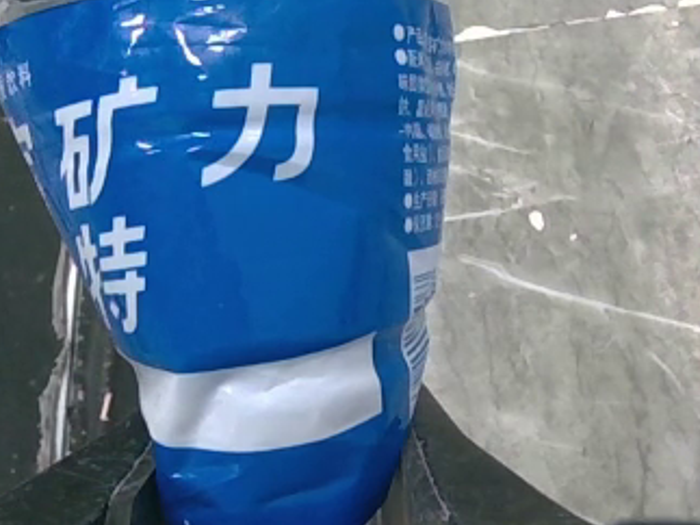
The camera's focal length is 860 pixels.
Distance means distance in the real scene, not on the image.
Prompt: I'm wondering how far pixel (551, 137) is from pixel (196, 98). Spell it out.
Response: Twenty-seven centimetres

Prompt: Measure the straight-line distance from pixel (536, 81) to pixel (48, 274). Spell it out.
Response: Twenty-three centimetres

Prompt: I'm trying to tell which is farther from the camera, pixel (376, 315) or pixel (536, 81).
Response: Pixel (536, 81)

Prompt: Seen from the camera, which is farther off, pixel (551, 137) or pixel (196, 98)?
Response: Pixel (551, 137)

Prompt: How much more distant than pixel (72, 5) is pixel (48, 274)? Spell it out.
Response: Twenty-nine centimetres

